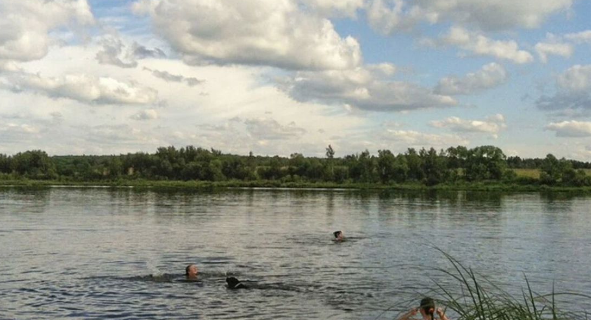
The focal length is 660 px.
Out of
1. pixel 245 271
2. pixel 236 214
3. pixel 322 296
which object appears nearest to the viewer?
pixel 322 296

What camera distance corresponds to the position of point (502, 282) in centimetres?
2924

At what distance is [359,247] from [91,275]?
18403 millimetres

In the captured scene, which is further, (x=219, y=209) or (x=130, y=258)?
(x=219, y=209)

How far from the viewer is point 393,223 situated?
60.9 m

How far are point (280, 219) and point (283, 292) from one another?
3856 cm

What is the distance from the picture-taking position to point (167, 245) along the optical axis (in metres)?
42.8

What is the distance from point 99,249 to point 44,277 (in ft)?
35.2

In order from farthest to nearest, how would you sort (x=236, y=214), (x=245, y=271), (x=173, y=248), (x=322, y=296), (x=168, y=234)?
(x=236, y=214), (x=168, y=234), (x=173, y=248), (x=245, y=271), (x=322, y=296)

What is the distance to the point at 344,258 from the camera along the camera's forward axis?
3680 cm

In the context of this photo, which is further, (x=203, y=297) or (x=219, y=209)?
(x=219, y=209)

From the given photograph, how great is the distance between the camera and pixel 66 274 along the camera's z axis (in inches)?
1194

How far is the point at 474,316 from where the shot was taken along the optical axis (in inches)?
372

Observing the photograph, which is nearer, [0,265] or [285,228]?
[0,265]

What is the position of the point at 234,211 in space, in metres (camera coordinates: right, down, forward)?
(-6.94, 5.93, 74.85)

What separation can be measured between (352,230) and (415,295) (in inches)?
1139

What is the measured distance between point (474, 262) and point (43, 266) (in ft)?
73.5

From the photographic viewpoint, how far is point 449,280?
29862 millimetres

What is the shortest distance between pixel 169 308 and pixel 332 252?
17.8m

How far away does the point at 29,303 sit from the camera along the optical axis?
927 inches

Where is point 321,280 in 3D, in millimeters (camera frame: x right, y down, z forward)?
(1161, 5341, 29284)

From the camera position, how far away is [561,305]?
24384 millimetres

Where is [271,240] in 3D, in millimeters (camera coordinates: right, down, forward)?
(-1668, 5590, 45764)
